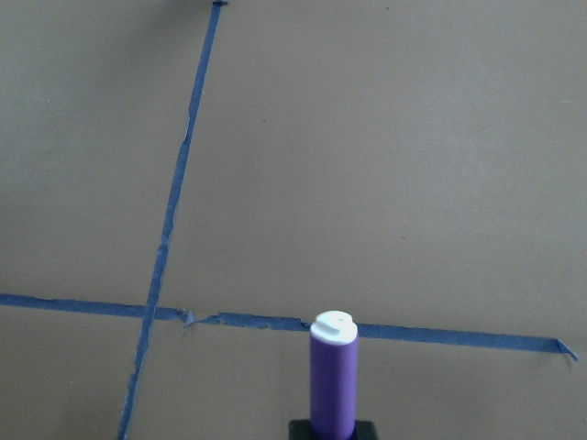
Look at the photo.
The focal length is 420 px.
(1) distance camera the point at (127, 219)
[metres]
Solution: 0.39 m
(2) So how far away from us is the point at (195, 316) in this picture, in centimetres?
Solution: 34 cm
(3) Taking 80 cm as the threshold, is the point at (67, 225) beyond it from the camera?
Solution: no
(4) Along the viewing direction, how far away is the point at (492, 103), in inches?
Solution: 15 in
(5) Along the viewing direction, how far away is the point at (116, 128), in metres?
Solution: 0.43 m
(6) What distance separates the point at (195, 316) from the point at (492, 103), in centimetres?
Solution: 31 cm
